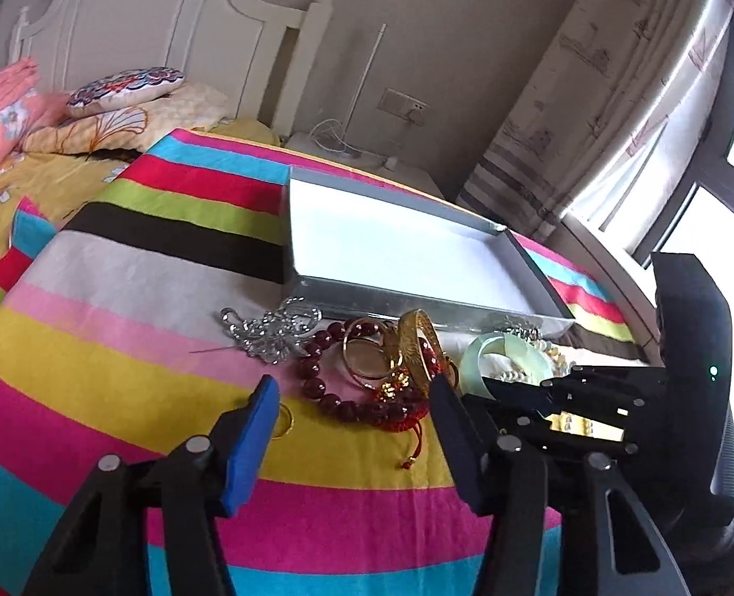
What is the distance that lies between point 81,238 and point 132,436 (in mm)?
164

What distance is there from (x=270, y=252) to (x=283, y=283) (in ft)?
0.113

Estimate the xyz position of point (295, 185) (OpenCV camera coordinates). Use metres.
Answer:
(-0.071, -0.112, 0.301)

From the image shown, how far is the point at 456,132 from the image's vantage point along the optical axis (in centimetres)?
105.8

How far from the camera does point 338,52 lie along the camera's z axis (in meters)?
0.842

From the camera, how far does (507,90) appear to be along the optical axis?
3.060ft

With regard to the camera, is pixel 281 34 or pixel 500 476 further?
pixel 281 34

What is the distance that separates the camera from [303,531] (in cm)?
11.2

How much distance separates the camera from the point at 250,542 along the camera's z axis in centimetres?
10.0

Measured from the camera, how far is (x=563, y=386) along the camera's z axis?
0.157 meters

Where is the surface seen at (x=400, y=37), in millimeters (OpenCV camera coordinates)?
(123, -870, 812)

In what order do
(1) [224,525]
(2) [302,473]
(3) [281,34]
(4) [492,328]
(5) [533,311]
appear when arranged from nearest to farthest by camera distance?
(1) [224,525] → (2) [302,473] → (4) [492,328] → (5) [533,311] → (3) [281,34]

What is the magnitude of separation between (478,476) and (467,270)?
0.285 meters

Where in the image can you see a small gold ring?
[285,424]

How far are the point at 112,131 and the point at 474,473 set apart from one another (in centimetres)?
89.8

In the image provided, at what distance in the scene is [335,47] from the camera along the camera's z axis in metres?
0.830

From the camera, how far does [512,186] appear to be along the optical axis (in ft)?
2.770

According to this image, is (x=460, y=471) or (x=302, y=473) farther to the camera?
(x=302, y=473)
